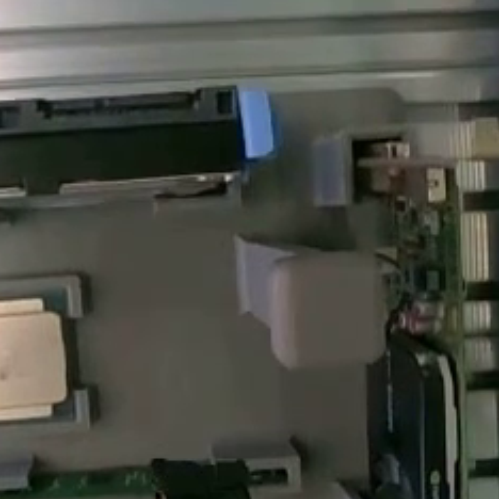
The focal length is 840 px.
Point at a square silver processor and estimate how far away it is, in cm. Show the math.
Position in the image: (13, 363)
Endpoints: (8, 302), (16, 419)
Apparent size = √((16 - 8)² + (419 - 302)²) = 117 px
Actual size ≈ 4.8 cm
Distance = focal length × actual size / apparent size = 840 × 4.8 / 117 = 34.5 cm
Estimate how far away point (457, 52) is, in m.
0.368
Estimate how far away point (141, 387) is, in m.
0.358
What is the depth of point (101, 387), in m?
0.357
